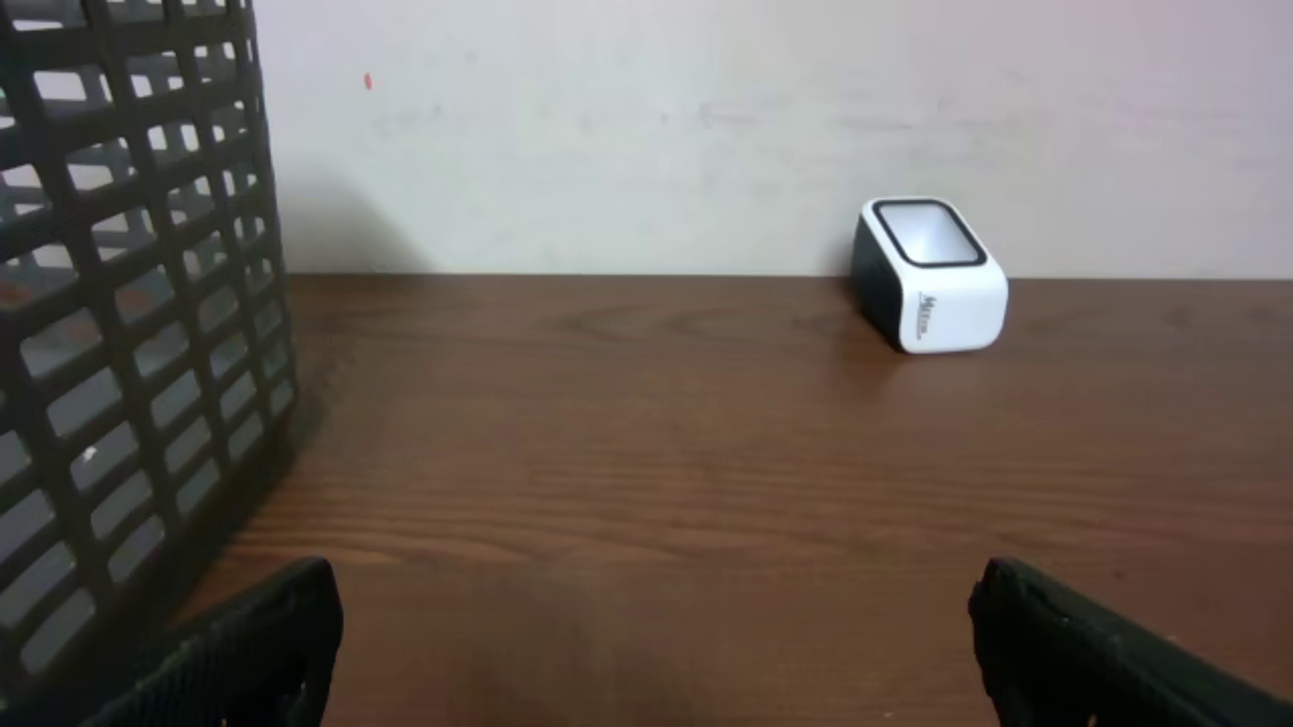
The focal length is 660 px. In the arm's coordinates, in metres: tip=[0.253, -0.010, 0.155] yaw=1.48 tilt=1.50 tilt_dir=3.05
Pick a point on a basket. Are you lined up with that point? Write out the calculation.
Basket: pixel (146, 332)
Where the gripper would land if lowered straight down: below the picture
Gap right in the picture ≈ -0.183 m
Gap up in the picture ≈ 0.146 m
Picture right, in the arm's axes = (cos(yaw), sin(yaw)) = (cos(1.48), sin(1.48)) = (0.091, 0.996)
Picture up, in the arm's axes = (-sin(yaw), cos(yaw)) = (-0.996, 0.091)
Move = gap right × picture right + gap up × picture up = -0.183 × (0.091, 0.996) + 0.146 × (-0.996, 0.091) = (-0.162, -0.169) m
New position = tip + move = (0.253, -0.010) + (-0.162, -0.169) = (0.091, -0.179) m
Distance to move = √((-0.162)² + (-0.169)²) = 0.234 m
Lined up (within 0.02 m)? 0.234 ≥ 0.02, so no
